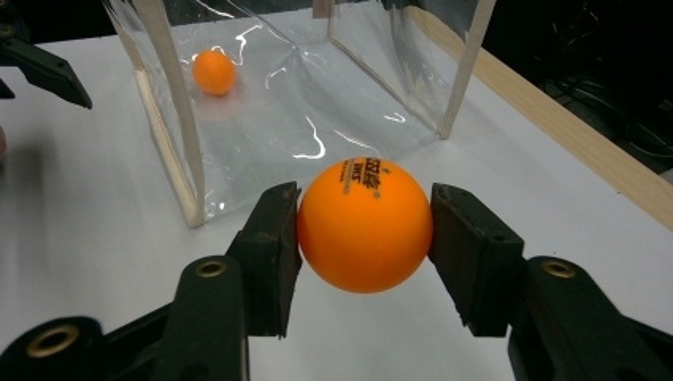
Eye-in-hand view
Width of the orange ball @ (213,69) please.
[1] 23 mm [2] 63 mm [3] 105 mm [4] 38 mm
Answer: [4]
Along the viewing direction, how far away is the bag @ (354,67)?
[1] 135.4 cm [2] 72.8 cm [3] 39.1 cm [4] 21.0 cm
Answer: [3]
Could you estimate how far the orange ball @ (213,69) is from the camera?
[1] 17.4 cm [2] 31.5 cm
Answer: [2]
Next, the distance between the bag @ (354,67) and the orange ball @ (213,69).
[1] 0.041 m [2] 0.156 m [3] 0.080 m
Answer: [2]
